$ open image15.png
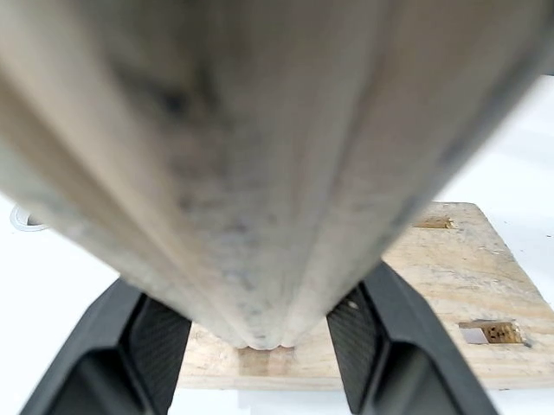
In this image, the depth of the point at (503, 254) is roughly 13.1 cm.
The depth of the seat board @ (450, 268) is 12.4 cm.
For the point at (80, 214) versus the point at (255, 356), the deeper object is the point at (255, 356).
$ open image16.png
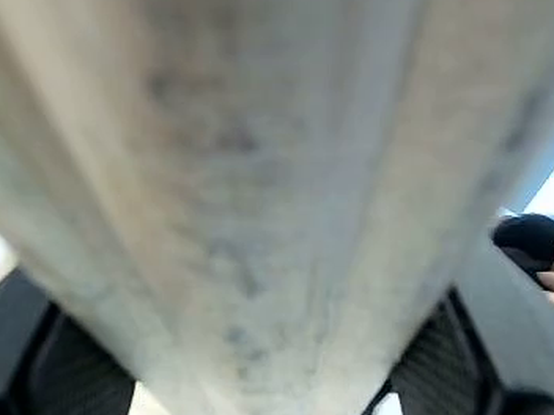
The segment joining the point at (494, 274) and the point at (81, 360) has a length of 5.8 cm.
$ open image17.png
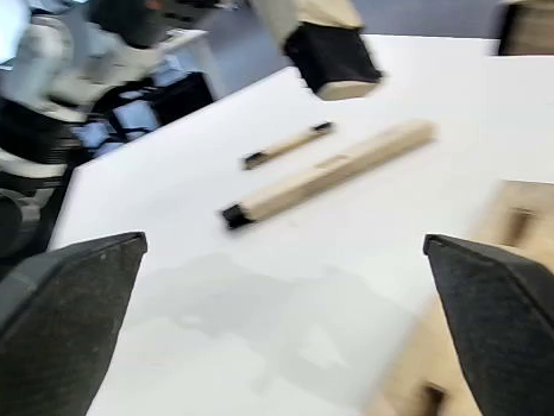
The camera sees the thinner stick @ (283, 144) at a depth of 49.4 cm.
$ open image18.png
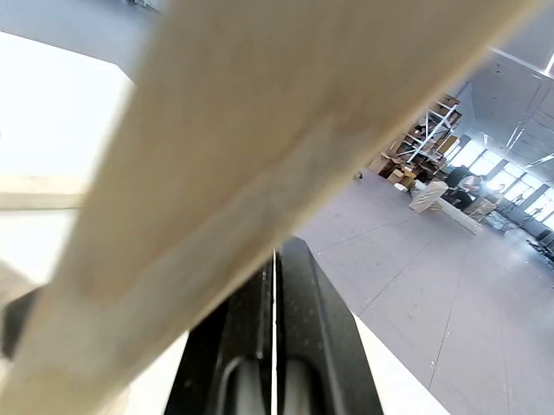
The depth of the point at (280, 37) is 4.9 cm.
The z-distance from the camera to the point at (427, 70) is 5.0 cm.
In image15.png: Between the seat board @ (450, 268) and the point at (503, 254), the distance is 3.2 cm.
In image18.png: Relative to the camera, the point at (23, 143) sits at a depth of 30.2 cm.
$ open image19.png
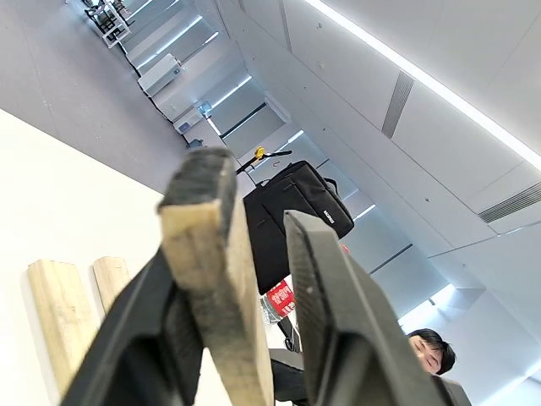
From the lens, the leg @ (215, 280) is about 6.0 cm away.
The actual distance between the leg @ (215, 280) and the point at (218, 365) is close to 3.2 cm.
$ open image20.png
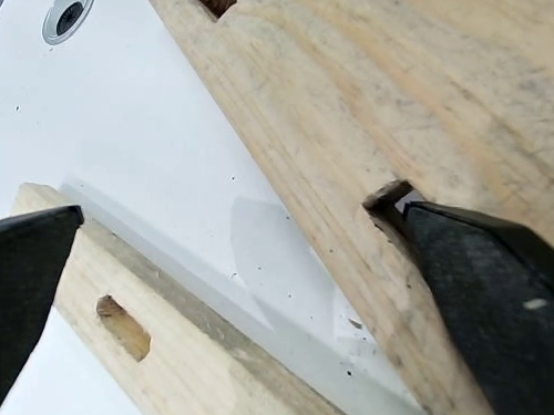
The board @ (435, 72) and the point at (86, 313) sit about 15.6 cm from each other.
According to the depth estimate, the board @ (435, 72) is 10.4 cm from the camera.
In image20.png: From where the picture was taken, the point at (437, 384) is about 7.4 cm away.
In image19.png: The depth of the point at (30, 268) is 21.9 cm.
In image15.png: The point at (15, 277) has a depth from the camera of 18.3 cm.
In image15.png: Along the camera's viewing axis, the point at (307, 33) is 3.0 cm out.
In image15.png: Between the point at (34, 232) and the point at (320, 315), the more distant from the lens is the point at (34, 232).
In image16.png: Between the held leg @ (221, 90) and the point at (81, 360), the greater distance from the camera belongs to the point at (81, 360).
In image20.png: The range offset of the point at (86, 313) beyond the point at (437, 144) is 4.6 cm.
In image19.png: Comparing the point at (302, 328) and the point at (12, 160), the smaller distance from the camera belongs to the point at (302, 328).
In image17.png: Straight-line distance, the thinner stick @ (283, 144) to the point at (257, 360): 31.8 cm.
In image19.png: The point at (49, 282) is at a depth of 21.8 cm.
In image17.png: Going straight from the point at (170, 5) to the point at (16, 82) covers 15.1 cm.
